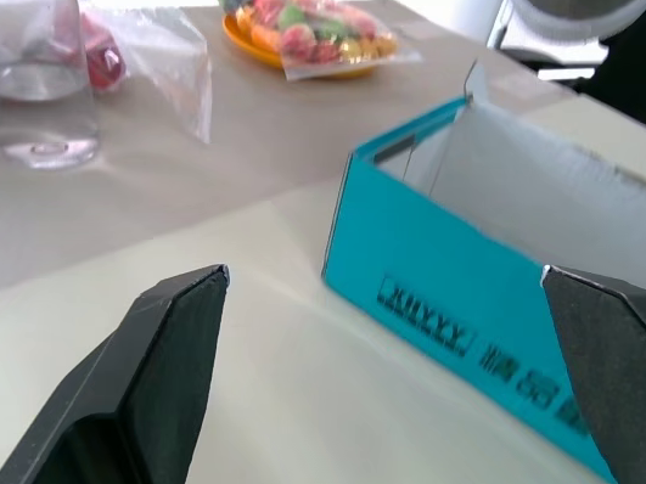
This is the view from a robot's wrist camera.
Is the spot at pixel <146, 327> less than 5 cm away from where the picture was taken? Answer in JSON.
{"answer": false}
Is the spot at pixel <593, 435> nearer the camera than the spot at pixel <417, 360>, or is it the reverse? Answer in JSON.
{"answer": "spot at pixel <593, 435>"}
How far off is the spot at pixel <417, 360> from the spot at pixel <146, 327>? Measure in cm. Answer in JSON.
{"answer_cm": 20.3}
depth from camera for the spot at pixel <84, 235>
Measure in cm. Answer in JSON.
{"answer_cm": 29.3}
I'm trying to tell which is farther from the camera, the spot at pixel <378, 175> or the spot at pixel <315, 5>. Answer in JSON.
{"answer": "spot at pixel <315, 5>"}
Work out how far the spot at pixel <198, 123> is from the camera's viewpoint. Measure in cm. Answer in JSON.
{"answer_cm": 39.8}
